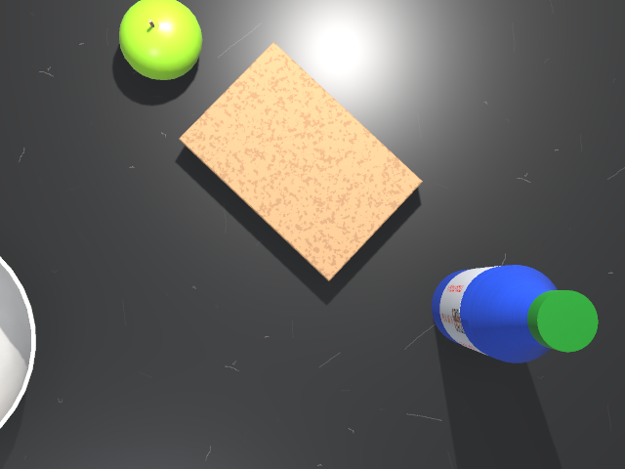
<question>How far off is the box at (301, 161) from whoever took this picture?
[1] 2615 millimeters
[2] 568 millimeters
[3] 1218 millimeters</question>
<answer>2</answer>
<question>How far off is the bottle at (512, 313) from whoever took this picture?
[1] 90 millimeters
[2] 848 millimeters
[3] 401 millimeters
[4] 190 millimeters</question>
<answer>3</answer>
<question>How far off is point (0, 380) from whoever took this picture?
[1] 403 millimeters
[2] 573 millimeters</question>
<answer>2</answer>
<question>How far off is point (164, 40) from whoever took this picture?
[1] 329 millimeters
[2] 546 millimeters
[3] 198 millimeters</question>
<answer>2</answer>
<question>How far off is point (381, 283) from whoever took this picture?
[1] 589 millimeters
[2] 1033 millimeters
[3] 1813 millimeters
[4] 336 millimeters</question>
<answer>1</answer>
